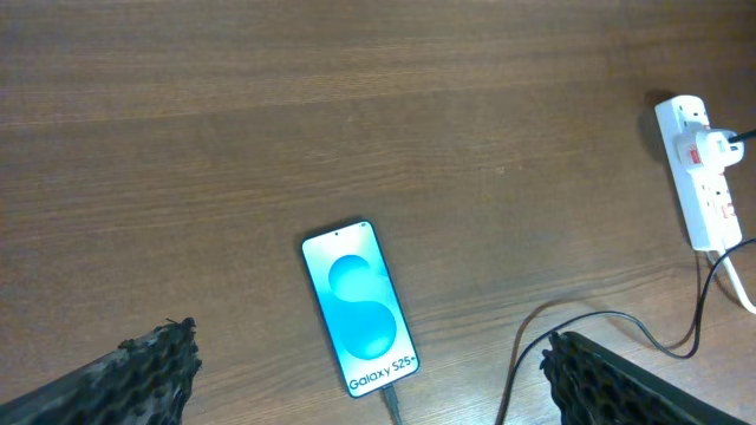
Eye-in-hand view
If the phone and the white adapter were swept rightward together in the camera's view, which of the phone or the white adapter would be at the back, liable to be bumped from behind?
The phone
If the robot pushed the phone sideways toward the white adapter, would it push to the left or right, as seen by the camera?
Right
